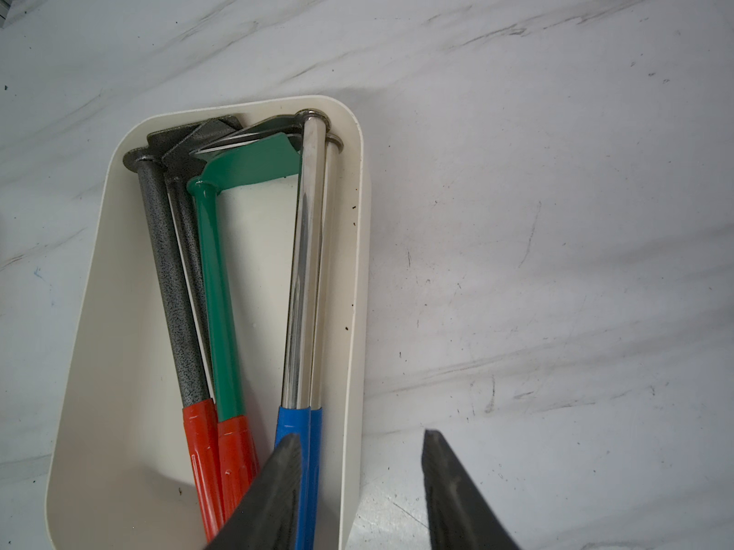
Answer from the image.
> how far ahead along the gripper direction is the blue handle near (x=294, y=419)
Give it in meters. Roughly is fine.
About 0.11 m.
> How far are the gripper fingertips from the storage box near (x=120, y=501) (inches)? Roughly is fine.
The fingertips are 13 in from the storage box near (x=120, y=501).
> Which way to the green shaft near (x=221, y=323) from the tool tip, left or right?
I'm going with left.
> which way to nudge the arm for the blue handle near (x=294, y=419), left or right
Pretty sure it's left.
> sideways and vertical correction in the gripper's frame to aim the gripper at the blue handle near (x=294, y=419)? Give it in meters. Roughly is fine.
To center the blue handle near (x=294, y=419) on the tool axis, the gripper moves 0.05 m to the left and 0.11 m down.
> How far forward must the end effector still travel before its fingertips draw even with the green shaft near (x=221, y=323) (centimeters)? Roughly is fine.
Around 18 cm to go.
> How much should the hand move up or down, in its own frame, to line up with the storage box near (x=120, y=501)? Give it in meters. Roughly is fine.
The gripper's vertical error to the storage box near (x=120, y=501), expressed in its own frame, is 0.22 m down.
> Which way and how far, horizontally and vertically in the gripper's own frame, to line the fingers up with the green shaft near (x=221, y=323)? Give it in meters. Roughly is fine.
The in-plane displacement from the gripper axis to the green shaft near (x=221, y=323) amounts to 0.13 m to the left and 0.08 m down.
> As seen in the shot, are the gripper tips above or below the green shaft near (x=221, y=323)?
The gripper tips appear below the green shaft near (x=221, y=323) in the shot.
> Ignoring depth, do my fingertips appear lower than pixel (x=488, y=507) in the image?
No.
